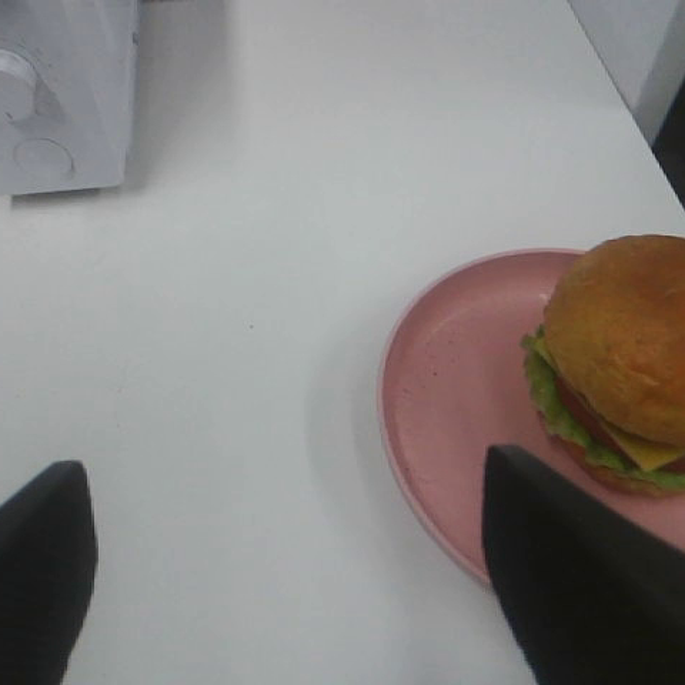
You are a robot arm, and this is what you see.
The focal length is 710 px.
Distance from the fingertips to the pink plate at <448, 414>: 27.9 centimeters.
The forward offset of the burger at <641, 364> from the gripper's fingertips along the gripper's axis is 16.9 centimeters.
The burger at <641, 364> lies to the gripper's right.
